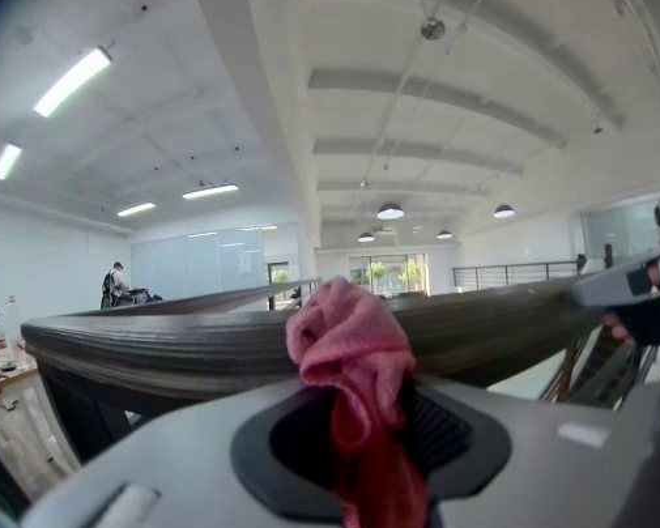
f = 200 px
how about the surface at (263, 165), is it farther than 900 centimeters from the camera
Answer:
no
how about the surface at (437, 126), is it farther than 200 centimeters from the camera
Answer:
yes
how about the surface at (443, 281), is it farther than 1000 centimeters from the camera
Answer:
no
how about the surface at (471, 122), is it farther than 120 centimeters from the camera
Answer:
yes
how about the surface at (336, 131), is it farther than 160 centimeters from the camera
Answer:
yes
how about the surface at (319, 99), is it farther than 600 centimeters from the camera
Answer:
no
